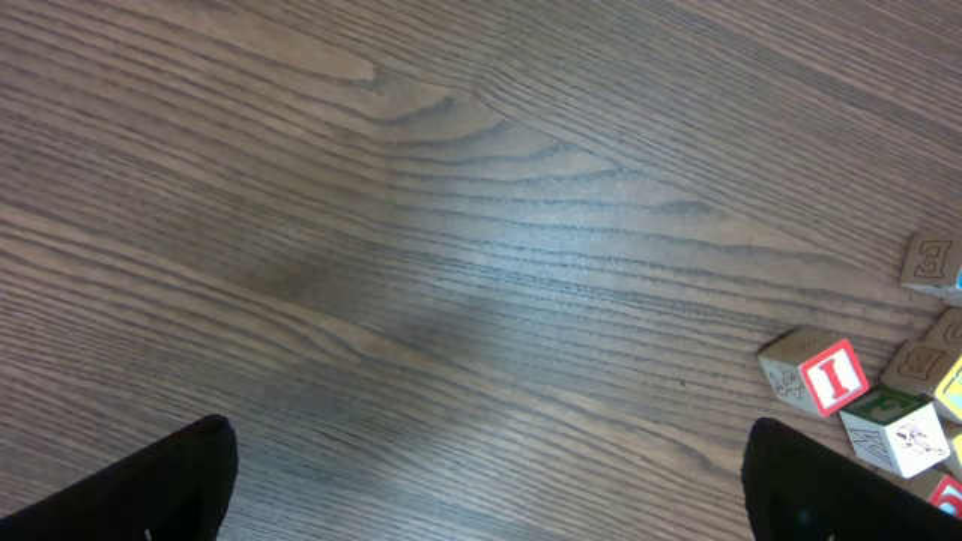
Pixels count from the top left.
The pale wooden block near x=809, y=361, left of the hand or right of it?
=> right
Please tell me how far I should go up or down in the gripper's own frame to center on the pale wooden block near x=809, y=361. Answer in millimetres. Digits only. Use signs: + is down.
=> 70
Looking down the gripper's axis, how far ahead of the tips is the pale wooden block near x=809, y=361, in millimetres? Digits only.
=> 122
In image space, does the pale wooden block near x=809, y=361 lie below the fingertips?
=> no
